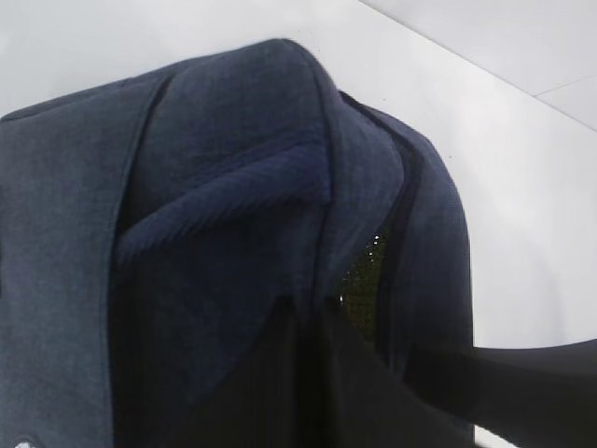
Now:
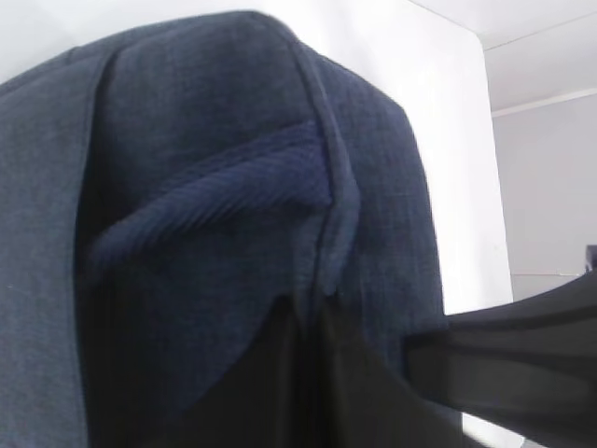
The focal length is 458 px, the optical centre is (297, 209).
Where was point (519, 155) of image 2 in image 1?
out of view
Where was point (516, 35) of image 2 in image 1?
out of view
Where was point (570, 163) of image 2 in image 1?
out of view
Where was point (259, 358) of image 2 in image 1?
on the gripper
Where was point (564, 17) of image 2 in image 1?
out of view
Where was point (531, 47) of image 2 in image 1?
out of view
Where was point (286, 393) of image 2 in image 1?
on the gripper
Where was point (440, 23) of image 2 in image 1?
out of view
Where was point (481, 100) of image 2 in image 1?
out of view
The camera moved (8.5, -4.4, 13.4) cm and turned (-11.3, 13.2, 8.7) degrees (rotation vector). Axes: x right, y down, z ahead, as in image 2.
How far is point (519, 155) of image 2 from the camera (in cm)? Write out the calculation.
Same point in image 1: out of view, so can't triangulate
Depth ≈ 114.2 cm
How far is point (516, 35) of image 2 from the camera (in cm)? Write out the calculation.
Same point in image 1: out of view, so can't triangulate
Depth ≈ 77.9 cm
